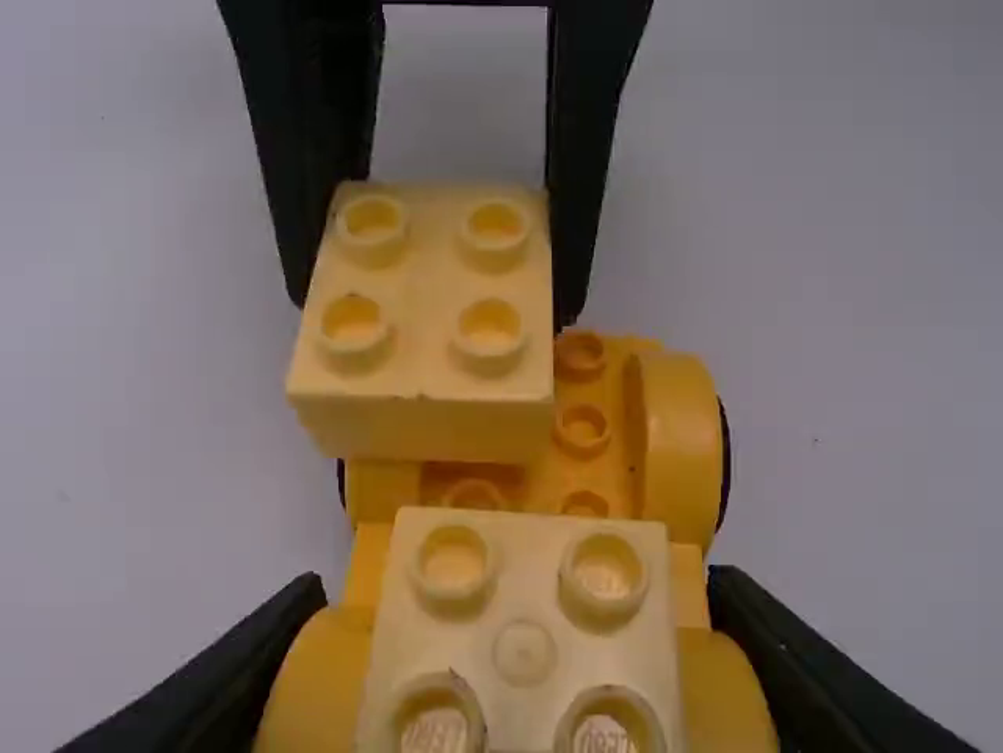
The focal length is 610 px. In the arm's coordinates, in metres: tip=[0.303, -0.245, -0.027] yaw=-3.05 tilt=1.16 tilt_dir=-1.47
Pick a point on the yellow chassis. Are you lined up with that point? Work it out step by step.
Yellow chassis: pixel (610, 455)
Going straight down, the gripper lands at: (518, 604)
Gap right in the picture ≈ 0.015 m
Gap up in the picture ≈ 0.019 m
Picture right, in the arm's axes = (cos(yaw), sin(yaw)) = (cos(-3.05), sin(-3.05)) = (-0.996, -0.091)
Picture up, in the arm's axes = (-sin(yaw), cos(yaw)) = (0.091, -0.996)
Move = gap right × picture right + gap up × picture up = 0.015 × (-0.996, -0.091) + 0.019 × (0.091, -0.996) = (-0.013, -0.020) m
New position = tip + move = (0.303, -0.245) + (-0.013, -0.020) = (0.290, -0.265) m
Length of the move = √((-0.013)² + (-0.020)²) = 0.024 m
Lined up (within 0.02 m)? 0.024 ≥ 0.02, so no
